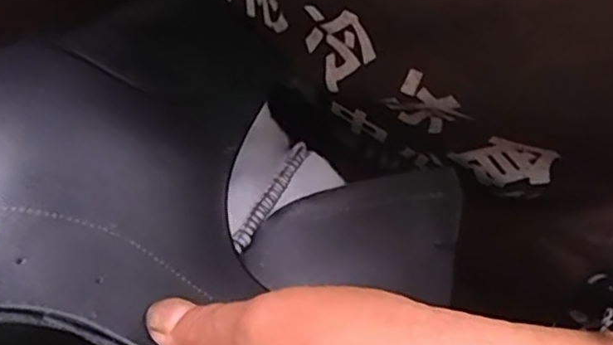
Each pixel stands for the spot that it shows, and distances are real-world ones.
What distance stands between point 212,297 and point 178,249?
22 millimetres

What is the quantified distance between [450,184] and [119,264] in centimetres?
13.1

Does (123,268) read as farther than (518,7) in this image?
Yes

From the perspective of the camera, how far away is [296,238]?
0.25 m

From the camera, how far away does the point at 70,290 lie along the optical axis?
0.645 feet

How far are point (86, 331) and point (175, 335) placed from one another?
0.03 meters

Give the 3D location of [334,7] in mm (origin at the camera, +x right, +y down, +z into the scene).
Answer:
(10, -59, 232)

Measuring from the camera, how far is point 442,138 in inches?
10.38

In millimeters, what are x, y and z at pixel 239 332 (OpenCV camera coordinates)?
(-19, 44, 166)

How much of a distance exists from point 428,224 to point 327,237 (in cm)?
4.1

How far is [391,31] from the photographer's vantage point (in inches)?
8.72

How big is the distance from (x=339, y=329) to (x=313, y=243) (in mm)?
98

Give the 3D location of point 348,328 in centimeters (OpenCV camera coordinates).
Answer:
(1.0, 3.9, 15.2)

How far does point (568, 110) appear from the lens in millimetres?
213

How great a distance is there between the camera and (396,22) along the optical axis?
8.52 inches

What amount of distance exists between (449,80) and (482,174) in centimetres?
6.5

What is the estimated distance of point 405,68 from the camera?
0.23 meters

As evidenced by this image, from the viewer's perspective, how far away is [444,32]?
20.3 cm

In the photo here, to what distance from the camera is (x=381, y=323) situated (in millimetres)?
153
